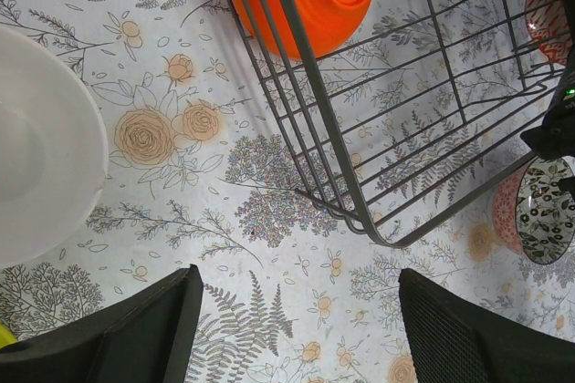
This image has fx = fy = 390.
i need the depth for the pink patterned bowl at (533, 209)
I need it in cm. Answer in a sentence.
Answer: Relative to the camera, the pink patterned bowl at (533, 209) sits at a depth of 45.3 cm.
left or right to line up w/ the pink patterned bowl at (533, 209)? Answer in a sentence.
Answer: Measured against the claw, the pink patterned bowl at (533, 209) lies right.
